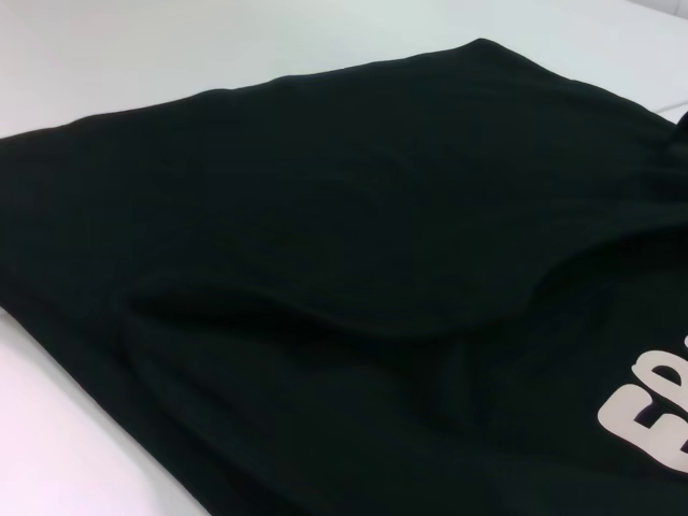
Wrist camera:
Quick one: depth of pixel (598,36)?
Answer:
0.756 m
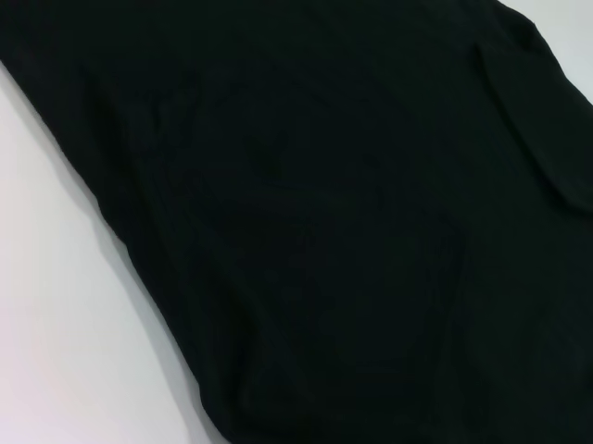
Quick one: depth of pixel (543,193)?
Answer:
0.400 m
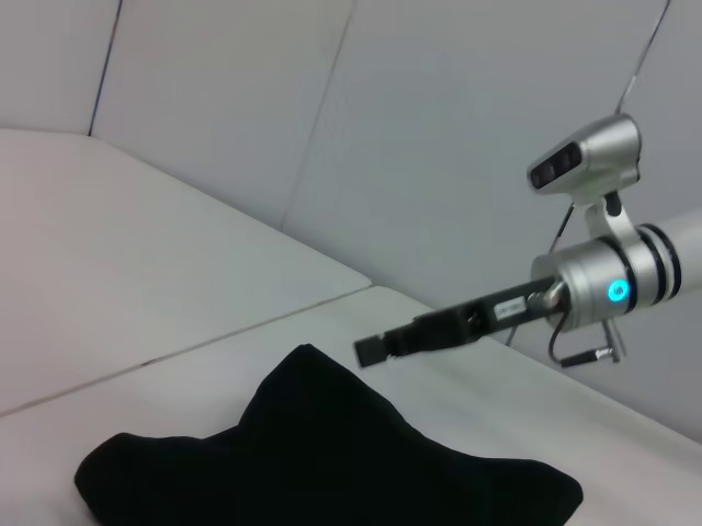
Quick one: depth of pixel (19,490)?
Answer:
0.372 m
